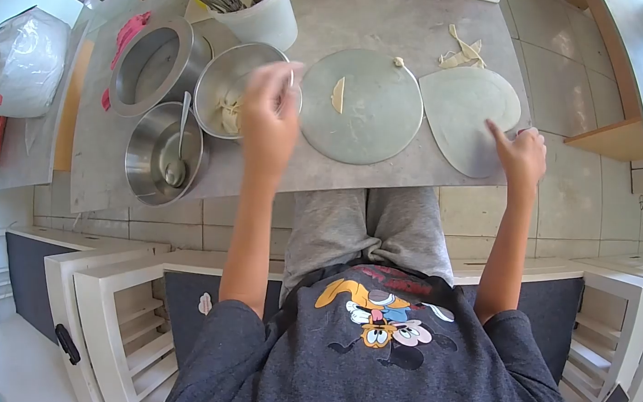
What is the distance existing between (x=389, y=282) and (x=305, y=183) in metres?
0.19

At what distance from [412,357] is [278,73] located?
0.970 feet

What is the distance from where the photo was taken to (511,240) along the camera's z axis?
11.89 inches

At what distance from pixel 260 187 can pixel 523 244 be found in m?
0.34

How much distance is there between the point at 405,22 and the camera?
40.0 centimetres

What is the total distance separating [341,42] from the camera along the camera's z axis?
1.371ft

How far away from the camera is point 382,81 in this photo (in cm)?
40.3

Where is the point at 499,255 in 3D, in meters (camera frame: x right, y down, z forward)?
(0.239, 0.069, 0.318)

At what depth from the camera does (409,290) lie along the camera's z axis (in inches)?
14.26

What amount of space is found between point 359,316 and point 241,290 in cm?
15.2

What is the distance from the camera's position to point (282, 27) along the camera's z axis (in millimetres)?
373

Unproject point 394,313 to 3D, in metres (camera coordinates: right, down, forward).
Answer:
(0.080, 0.123, 0.287)

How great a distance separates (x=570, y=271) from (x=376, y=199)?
0.68m

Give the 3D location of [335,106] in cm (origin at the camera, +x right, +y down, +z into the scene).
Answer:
(2.1, -14.4, 41.0)

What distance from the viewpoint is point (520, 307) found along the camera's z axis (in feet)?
1.77

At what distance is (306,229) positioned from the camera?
0.46 metres

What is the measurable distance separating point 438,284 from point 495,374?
198mm

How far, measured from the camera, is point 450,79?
0.39m
